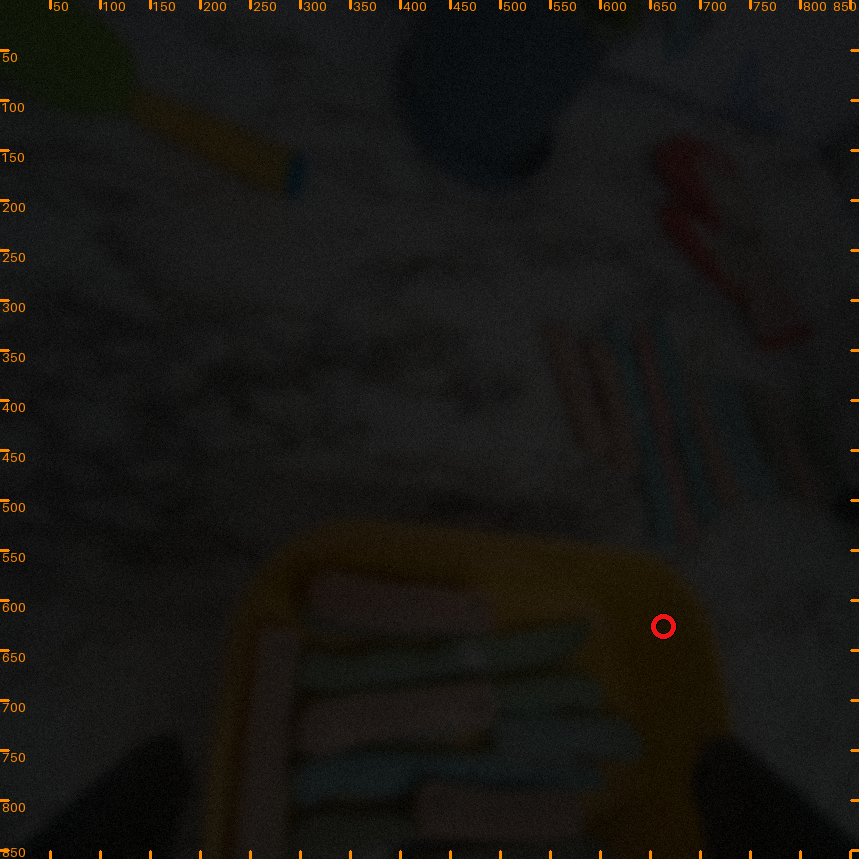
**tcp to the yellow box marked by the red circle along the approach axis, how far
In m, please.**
The yellow box marked by the red circle: 0.153 metres.

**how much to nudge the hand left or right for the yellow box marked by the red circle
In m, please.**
Looks like 0.126 metres to the right.

